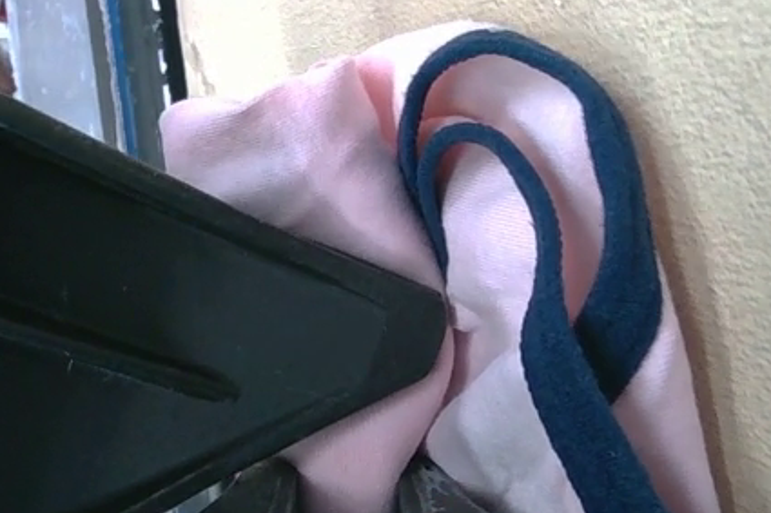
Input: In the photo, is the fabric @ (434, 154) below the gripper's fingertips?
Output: No.
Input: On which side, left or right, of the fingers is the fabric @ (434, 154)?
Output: Right.
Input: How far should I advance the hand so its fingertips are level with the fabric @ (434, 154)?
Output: About 10 mm.
